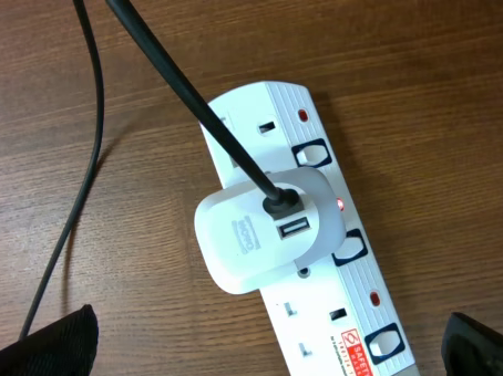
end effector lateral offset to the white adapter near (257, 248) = 6 millimeters left
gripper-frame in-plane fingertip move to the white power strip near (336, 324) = 34 millimeters right and 67 millimeters down
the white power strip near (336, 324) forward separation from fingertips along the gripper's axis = 72 millimeters
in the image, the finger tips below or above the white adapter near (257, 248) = below
